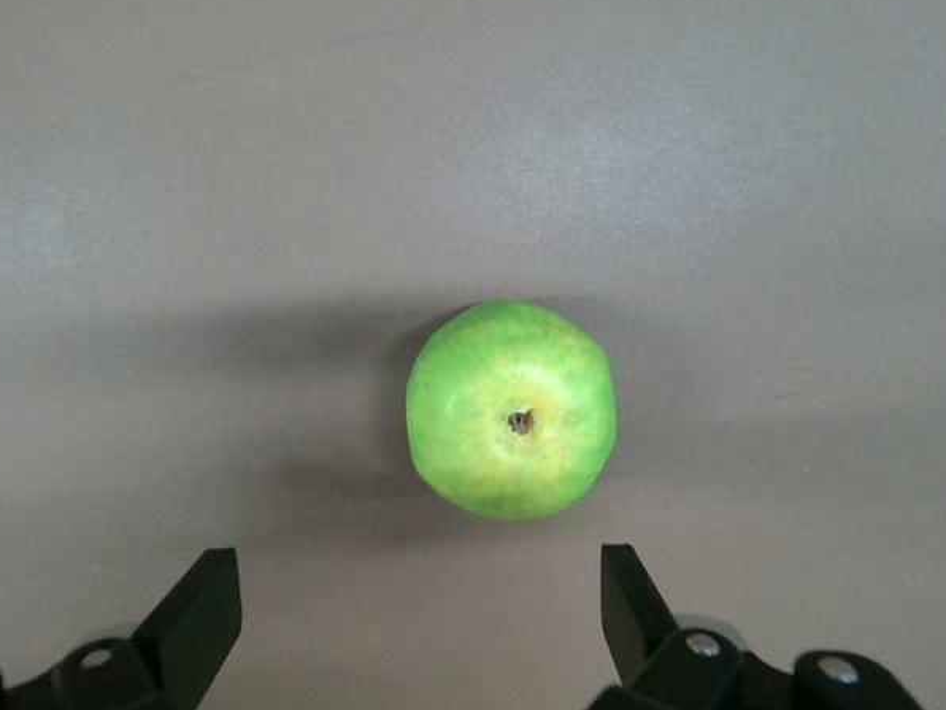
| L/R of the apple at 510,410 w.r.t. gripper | right |
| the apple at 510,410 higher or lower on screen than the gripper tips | higher |
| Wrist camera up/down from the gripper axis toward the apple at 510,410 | up |
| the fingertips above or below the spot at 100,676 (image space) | above |
